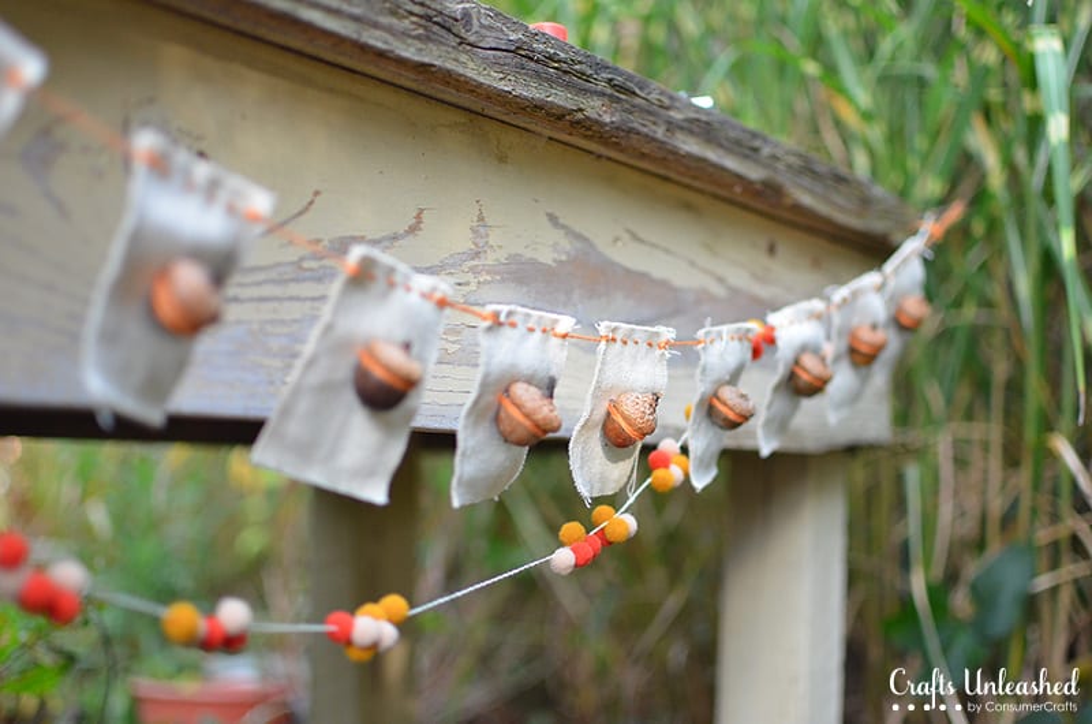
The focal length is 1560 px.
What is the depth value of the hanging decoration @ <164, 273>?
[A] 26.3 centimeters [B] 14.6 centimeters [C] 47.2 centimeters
[C] 47.2 centimeters
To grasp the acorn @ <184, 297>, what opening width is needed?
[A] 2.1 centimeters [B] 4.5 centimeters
[A] 2.1 centimeters
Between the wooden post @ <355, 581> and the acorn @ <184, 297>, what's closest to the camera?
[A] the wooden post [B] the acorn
[B] the acorn
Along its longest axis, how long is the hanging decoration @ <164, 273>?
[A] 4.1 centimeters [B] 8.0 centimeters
[B] 8.0 centimeters
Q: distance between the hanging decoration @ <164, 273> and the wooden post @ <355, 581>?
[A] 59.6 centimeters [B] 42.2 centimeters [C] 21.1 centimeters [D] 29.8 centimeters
[A] 59.6 centimeters
